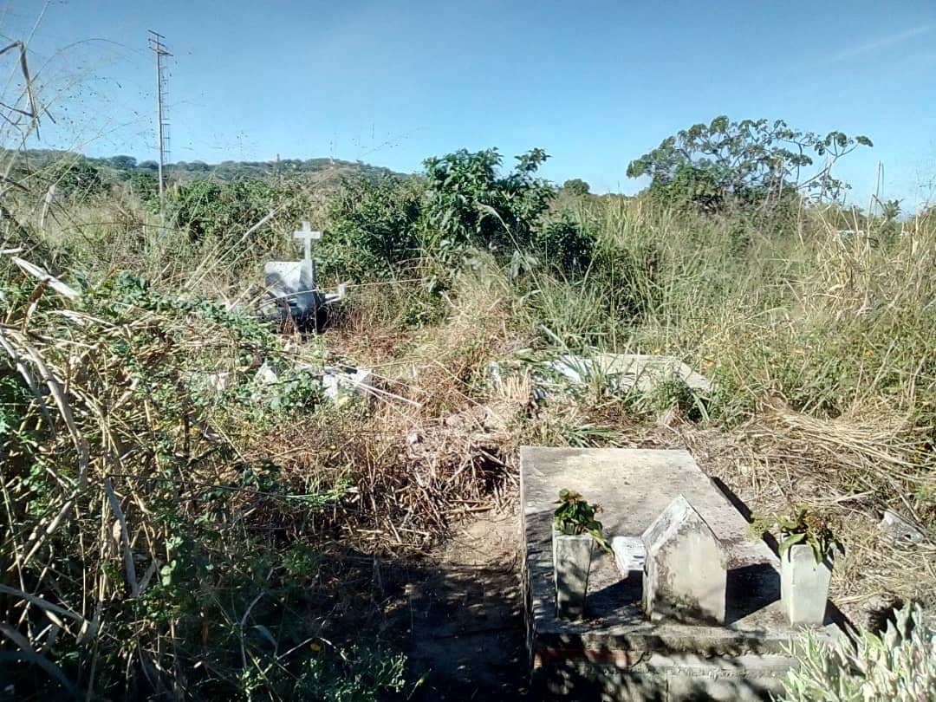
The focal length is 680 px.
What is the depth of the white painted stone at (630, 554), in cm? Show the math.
Edges: (624, 535), (624, 578)
Physical size ≈ 16.7 cm
Apparent size = 578 − 535 = 43 px
Depth = focal length × physical size ÷ apparent size = 680 × 16.7 ÷ 43 = 264.1 cm
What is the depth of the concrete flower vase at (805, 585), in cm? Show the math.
Edges: (805, 544), (805, 625)
Physical size ≈ 27.7 cm
Apparent size = 625 − 544 = 81 px
Depth = focal length × physical size ÷ apparent size = 680 × 27.7 ÷ 81 = 232.5 cm
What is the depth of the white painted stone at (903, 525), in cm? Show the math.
Edges: (881, 517), (922, 542)
Physical size ≈ 24.8 cm
Apparent size = √((922 − 881)² + (542 − 517)²) = 48 px
Depth = focal length × physical size ÷ apparent size = 680 × 24.8 ÷ 48 = 351.3 cm
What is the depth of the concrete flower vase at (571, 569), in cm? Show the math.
Edges: (573, 535), (565, 618)
Physical size ≈ 28.8 cm
Apparent size = √((573 − 565)² + (618 − 535)²) = 83 px
Depth = focal length × physical size ÷ apparent size = 680 × 28.8 ÷ 83 = 236.0 cm
